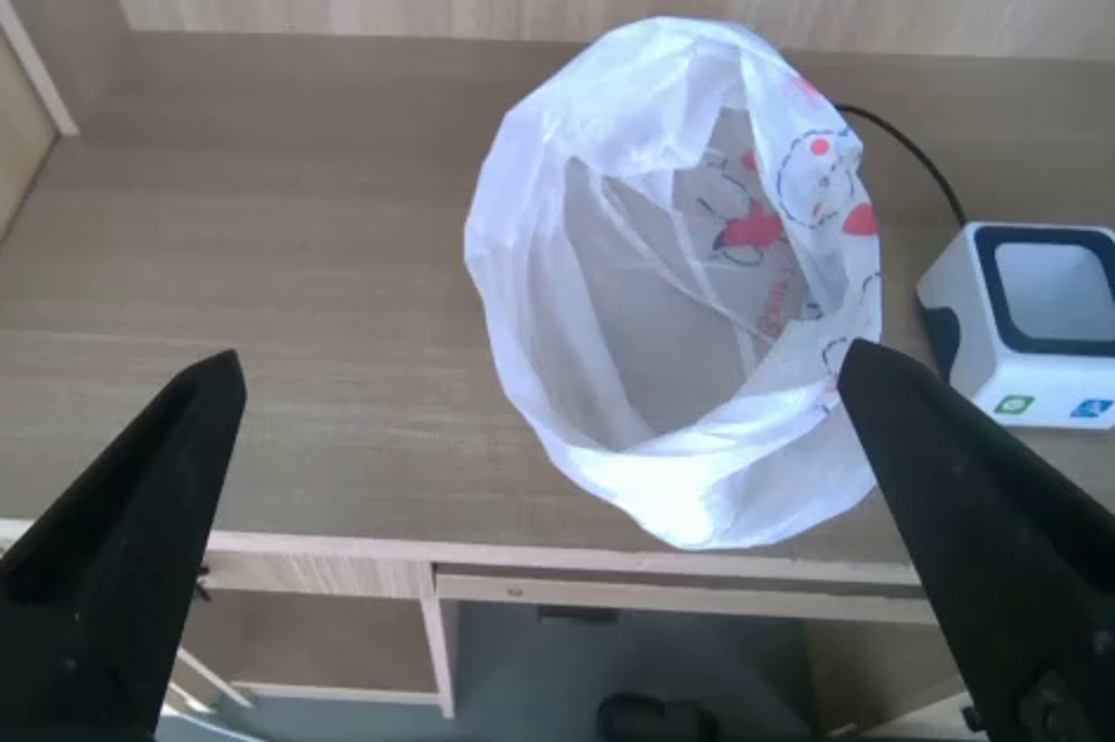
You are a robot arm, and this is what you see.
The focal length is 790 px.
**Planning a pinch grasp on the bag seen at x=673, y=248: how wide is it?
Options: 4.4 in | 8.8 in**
8.8 in

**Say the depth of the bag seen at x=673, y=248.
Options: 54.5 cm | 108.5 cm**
54.5 cm

